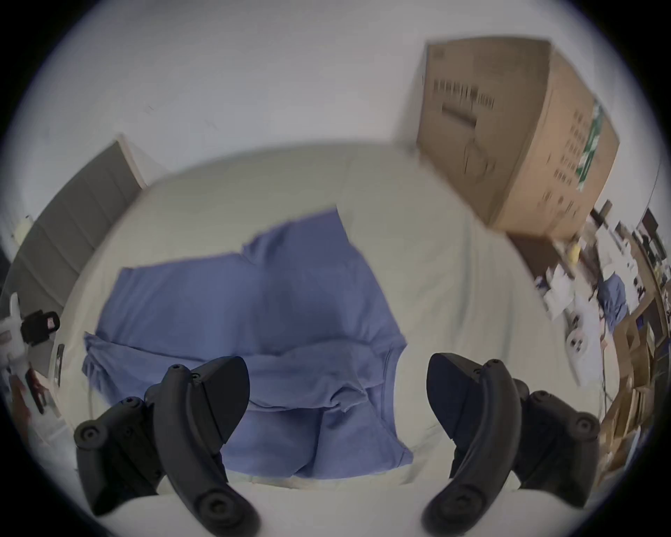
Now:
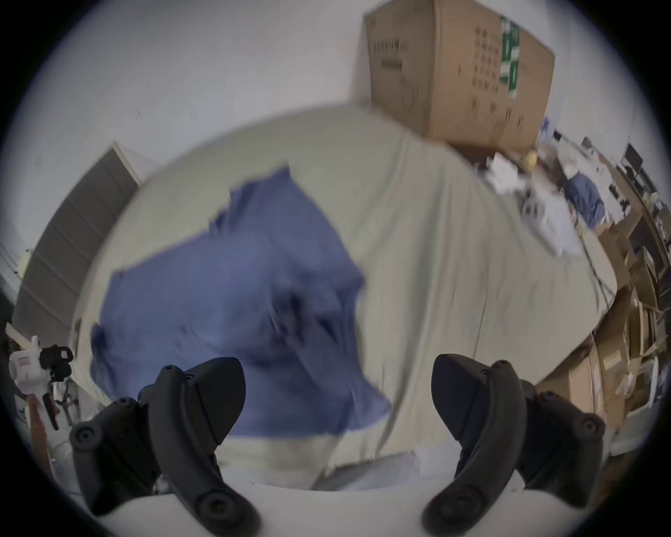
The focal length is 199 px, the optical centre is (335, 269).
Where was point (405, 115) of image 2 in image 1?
[466, 185]
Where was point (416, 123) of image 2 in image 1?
[480, 202]
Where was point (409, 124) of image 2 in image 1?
[468, 198]
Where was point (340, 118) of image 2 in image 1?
[388, 171]
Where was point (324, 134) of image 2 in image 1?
[372, 196]
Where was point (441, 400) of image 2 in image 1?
on the gripper
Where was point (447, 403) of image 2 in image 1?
on the gripper
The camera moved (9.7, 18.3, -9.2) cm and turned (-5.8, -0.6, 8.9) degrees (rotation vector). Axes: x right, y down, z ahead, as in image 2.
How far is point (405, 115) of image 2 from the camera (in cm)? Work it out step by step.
Match in image 1: (466, 185)
Lens distortion: too large to triangulate
Depth by eye ≈ 52.4 cm
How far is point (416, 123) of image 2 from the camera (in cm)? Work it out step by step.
Match in image 1: (480, 202)
Lens distortion: too large to triangulate
Depth by eye ≈ 48.1 cm
